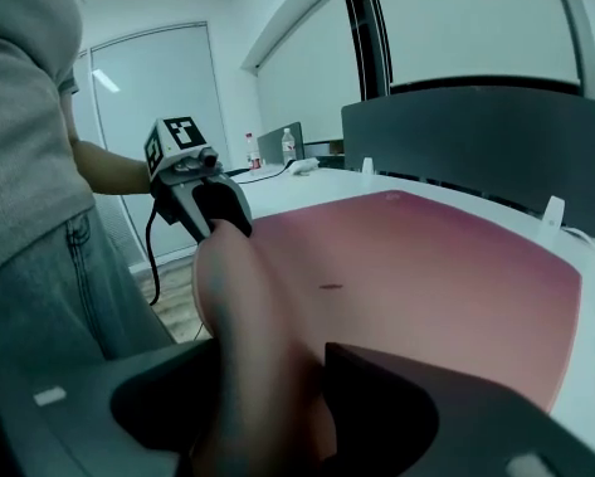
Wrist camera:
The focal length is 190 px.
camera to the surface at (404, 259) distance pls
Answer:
0.190 m
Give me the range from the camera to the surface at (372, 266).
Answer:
0.187 m
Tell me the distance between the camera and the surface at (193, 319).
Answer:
1.126 m
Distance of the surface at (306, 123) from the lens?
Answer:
1.186 m
